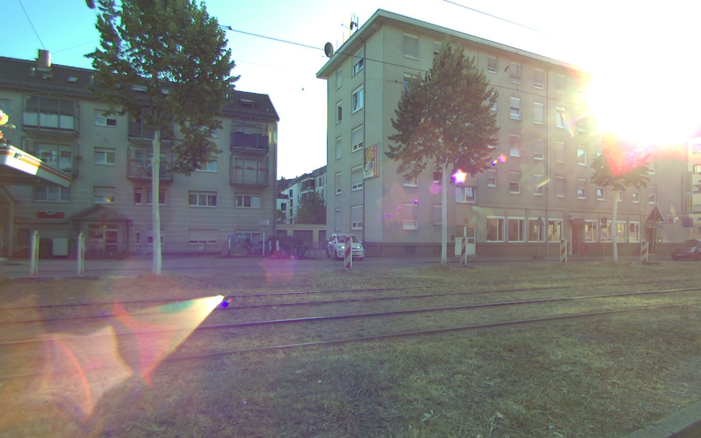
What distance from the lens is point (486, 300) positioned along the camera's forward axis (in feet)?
27.5

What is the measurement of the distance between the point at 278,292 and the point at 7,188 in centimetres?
2961

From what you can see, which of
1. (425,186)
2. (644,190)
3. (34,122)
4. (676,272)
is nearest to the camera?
(676,272)

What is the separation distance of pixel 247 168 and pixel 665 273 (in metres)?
31.0

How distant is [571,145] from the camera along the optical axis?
1304 inches

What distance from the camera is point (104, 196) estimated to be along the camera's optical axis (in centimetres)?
3252

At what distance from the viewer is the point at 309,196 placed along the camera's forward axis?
72359 millimetres

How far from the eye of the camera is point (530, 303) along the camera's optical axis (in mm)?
8237

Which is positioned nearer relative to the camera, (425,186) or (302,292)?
(302,292)

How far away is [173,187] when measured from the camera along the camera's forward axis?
34138 mm

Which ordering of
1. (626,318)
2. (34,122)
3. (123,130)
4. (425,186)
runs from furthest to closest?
(123,130), (34,122), (425,186), (626,318)

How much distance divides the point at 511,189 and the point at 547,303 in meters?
23.5

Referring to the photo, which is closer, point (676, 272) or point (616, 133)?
point (676, 272)

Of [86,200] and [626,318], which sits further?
[86,200]

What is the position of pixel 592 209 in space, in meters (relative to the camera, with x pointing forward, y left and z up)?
(34.18, -20.72, 0.73)

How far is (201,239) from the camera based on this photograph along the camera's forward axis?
35.4 meters

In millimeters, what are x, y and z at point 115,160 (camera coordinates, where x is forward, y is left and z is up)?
(32608, 18620, 4440)

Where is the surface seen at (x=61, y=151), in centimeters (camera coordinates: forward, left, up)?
(3008, 2104, 470)

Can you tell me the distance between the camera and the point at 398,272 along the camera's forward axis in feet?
43.2

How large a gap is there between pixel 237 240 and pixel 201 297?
19760 mm

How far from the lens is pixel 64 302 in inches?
308

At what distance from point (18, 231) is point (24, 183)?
11.3ft

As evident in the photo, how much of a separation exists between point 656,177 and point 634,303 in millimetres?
38302
